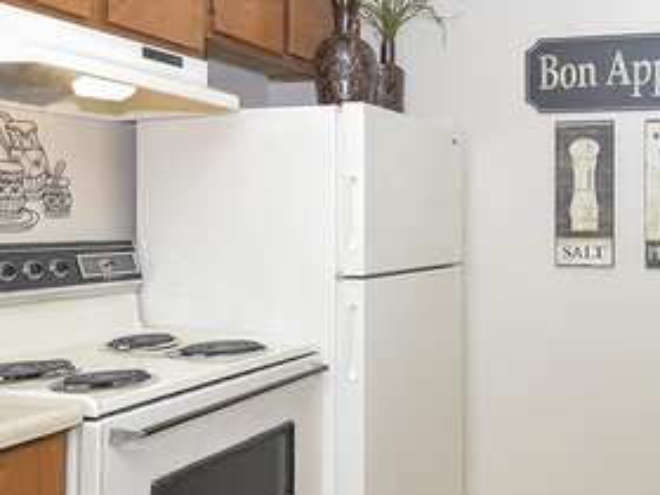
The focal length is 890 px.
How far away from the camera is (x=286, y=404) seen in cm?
223

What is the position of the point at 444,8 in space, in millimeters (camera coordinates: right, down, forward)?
(412, -843, 3217)

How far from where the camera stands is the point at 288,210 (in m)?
2.45

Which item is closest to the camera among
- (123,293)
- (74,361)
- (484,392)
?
(74,361)

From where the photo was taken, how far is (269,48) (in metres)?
2.82

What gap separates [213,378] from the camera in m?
1.96

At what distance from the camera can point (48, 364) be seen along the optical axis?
6.76 ft

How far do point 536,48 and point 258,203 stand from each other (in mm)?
1218

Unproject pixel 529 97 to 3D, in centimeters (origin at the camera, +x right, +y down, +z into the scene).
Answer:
(69, -52, 308)

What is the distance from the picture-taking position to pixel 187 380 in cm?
189

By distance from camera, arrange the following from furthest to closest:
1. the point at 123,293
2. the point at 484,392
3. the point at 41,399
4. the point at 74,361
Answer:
the point at 484,392 → the point at 123,293 → the point at 74,361 → the point at 41,399

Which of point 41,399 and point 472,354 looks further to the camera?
point 472,354

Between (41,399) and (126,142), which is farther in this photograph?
(126,142)

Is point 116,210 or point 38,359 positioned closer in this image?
point 38,359

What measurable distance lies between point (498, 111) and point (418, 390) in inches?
42.0

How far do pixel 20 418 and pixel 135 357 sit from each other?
26.0 inches

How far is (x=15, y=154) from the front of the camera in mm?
2422

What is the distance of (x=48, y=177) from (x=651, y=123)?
1.86 meters

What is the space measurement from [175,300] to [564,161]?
1373 millimetres

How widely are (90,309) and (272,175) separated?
2.00ft

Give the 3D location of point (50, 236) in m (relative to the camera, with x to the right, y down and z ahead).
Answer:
(-0.73, -0.02, 2.53)

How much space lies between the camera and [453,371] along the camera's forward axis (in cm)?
295

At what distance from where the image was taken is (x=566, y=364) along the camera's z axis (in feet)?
9.89
